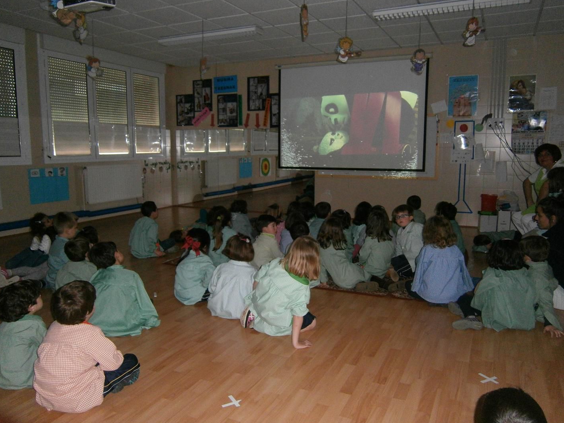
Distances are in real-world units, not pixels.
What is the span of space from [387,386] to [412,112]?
5298 millimetres

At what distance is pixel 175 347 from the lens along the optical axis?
296cm

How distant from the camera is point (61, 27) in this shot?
20.1 ft

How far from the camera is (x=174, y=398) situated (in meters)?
2.36

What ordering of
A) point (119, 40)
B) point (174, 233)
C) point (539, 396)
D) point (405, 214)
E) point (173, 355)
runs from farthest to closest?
point (119, 40) → point (174, 233) → point (405, 214) → point (173, 355) → point (539, 396)

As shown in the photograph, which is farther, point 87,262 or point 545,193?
point 545,193

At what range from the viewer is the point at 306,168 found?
769cm

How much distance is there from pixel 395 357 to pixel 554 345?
1128 mm

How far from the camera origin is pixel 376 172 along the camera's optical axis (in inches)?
287

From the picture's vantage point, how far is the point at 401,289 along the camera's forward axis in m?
4.00

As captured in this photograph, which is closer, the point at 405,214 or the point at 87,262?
the point at 87,262

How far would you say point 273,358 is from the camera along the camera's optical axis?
278 cm

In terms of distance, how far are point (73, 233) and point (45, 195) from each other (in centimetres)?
338

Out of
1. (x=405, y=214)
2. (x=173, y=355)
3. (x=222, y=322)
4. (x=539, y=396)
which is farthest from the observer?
(x=405, y=214)

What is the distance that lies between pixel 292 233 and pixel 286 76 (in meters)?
4.35

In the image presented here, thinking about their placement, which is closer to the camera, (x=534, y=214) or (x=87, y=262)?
(x=87, y=262)

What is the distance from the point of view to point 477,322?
10.4 ft

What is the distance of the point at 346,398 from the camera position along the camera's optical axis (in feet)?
7.72

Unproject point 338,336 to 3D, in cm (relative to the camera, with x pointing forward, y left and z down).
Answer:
(313, -41, 90)

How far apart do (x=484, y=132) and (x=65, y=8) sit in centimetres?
572

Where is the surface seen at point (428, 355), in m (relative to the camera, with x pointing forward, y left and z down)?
(2.83, -0.96, 0.94)

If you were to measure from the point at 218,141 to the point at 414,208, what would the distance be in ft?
21.0

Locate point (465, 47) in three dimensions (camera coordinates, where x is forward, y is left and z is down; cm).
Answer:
(653, -277, -247)
